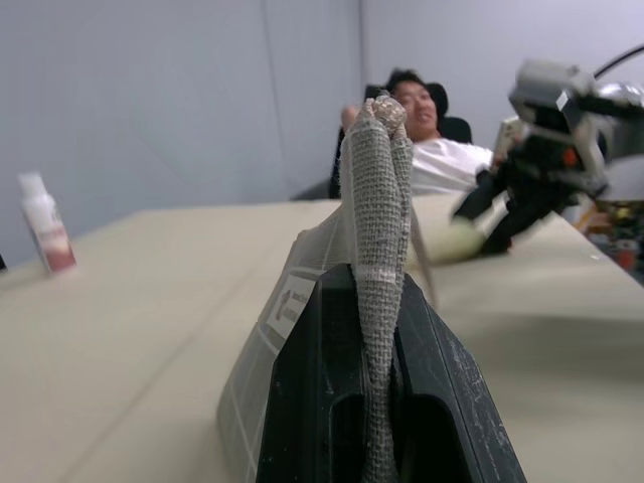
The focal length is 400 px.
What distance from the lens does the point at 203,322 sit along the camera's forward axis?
14.72 inches

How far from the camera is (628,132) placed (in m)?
0.269

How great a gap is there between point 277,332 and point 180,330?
0.233 m

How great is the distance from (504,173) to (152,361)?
0.330 metres

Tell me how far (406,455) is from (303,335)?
2.4 cm

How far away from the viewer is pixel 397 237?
0.239ft

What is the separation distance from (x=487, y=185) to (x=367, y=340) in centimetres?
32.0

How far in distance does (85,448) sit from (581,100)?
1.215 feet

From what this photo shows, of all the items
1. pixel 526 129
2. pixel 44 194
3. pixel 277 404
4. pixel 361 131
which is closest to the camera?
pixel 277 404

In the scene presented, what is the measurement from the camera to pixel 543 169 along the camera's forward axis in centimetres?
29.4

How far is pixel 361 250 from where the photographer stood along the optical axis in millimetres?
73

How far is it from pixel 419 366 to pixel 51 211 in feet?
1.981

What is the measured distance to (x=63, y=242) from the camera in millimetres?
537

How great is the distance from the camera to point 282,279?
0.185 metres

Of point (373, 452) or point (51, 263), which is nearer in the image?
point (373, 452)

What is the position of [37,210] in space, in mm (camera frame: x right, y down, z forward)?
(-371, -44, 517)

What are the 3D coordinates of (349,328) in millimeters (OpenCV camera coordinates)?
(5, 14, 66)

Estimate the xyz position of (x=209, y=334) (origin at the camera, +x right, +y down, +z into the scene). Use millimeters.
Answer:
(-99, 80, 353)

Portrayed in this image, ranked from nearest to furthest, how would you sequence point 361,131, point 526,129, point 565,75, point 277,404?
point 277,404, point 361,131, point 565,75, point 526,129

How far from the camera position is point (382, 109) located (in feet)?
0.283

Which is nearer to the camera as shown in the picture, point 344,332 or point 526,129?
point 344,332

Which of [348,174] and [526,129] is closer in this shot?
[348,174]

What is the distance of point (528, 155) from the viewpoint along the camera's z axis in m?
0.300
